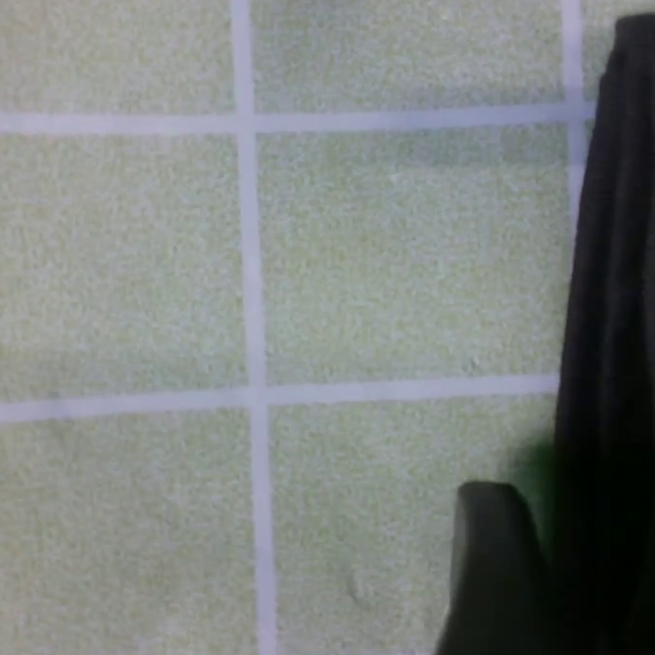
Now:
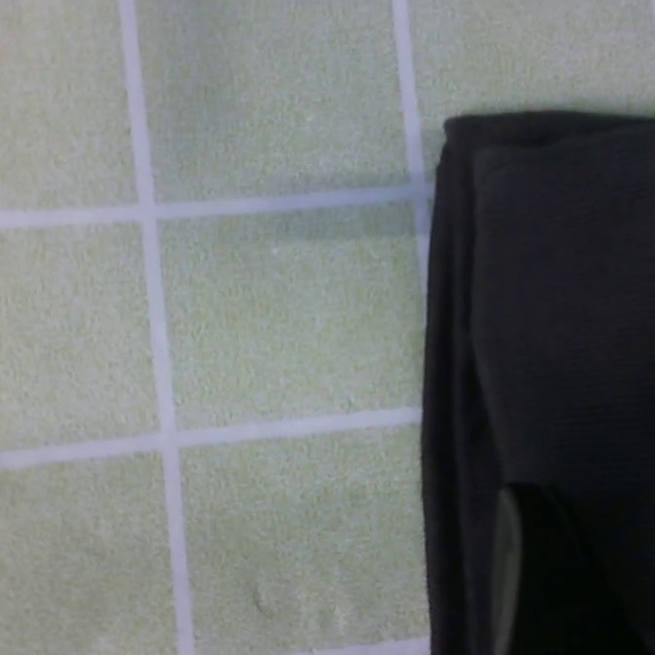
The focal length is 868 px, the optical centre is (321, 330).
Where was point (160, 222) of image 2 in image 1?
[259, 136]
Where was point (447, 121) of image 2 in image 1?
[619, 22]
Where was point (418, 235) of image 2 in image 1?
[570, 165]
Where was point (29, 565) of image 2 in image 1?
[91, 532]
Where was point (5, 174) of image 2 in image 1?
[81, 68]
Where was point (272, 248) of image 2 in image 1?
[391, 174]
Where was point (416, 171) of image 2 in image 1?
[573, 87]
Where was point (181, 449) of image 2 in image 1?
[271, 407]
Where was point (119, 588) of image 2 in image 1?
[193, 564]
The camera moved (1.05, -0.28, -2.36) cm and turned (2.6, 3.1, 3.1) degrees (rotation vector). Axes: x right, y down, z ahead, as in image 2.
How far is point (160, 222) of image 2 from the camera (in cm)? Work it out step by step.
Match in image 1: (259, 136)
Lens distortion: small
Corrected for the turn = (259, 136) rotated by (-2.6, -3.1, -3.1) degrees = (203, 181)
Disparity in x = 203 − 160 = 43 px
Pixels from centre = 203 − 321 = -118 px
Depth = (focal length × move right − pixels from centre × move ahead) ÷ disparity = (868 × 1.05 − (-118) × (-2.36)) ÷ 43 = (911.4 − 278.48) ÷ 43 = 632.92 ÷ 43 = 14.7 cm
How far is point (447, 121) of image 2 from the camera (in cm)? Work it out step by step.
Match in image 1: (619, 22)
Lens distortion: small
Corrected for the turn = (619, 22) rotated by (-2.6, -3.1, -3.1) degrees = (548, 56)
Disparity in x = 548 − 447 = 101 px
Pixels from centre = 548 − 321 = 227 px
Depth = (focal length × move right − pixels from centre × move ahead) ÷ disparity = (868 × 1.05 − 227 × (-2.36)) ÷ 101 = (911.4 − (-535.72)) ÷ 101 = 1447.12 ÷ 101 = 14.3 cm
